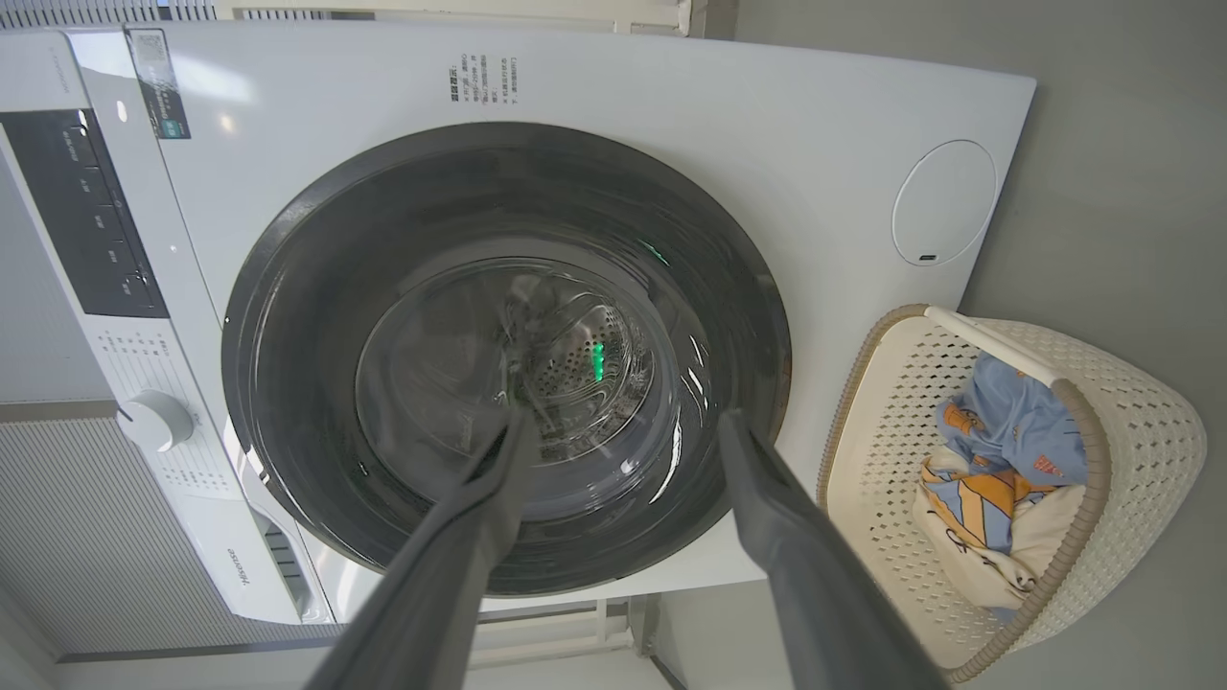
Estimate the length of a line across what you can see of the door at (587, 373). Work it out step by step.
Actual span ≈ 44.5 cm
Edge pixels: (230, 300), (783, 414)
Span in the image = √((783 − 230)² + (414 − 300)²) = 565 px
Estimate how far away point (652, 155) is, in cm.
35.1
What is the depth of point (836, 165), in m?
0.38
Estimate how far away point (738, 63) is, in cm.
33.2
